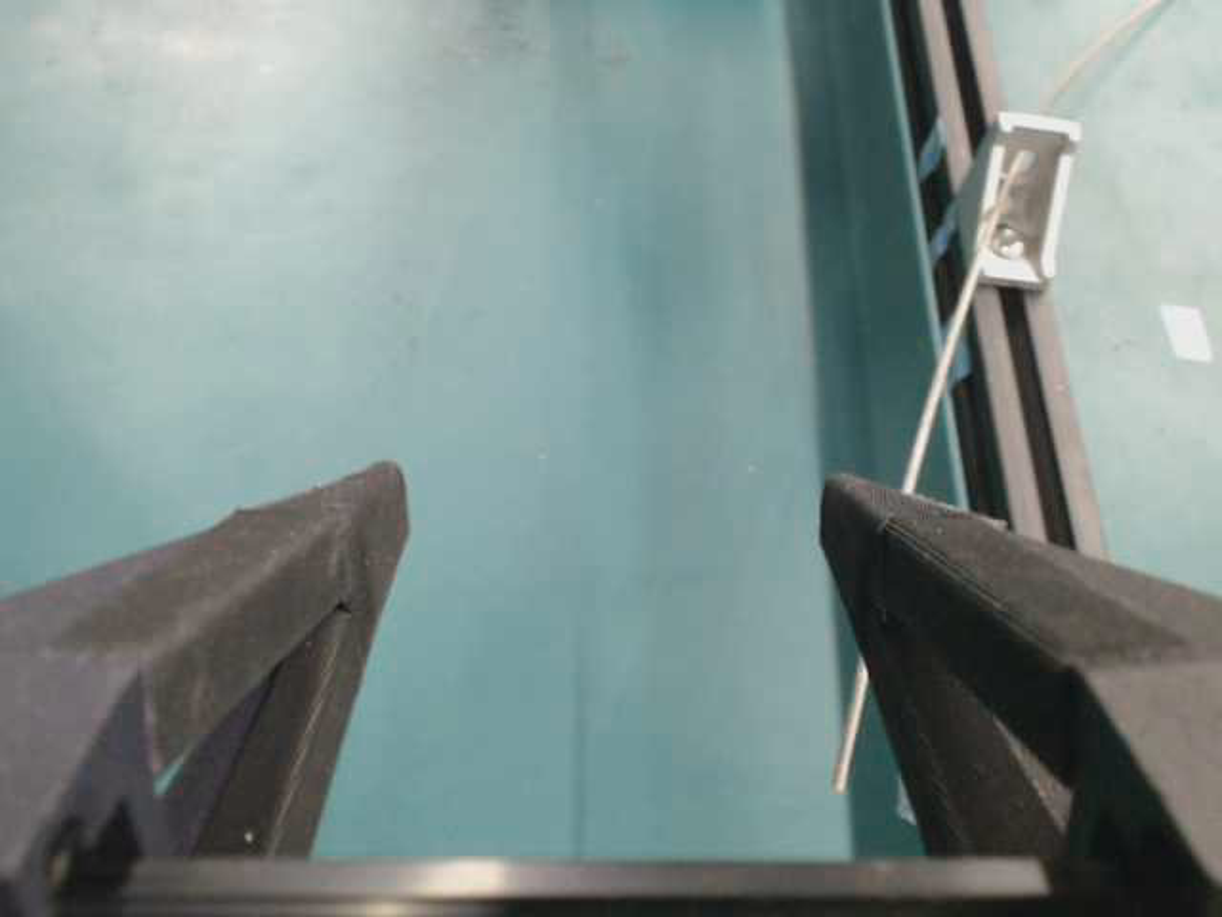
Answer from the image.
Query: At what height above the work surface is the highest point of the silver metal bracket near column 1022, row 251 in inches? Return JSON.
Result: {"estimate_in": 2.5}
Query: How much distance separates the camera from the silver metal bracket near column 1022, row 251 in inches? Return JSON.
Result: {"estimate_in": 11.1}
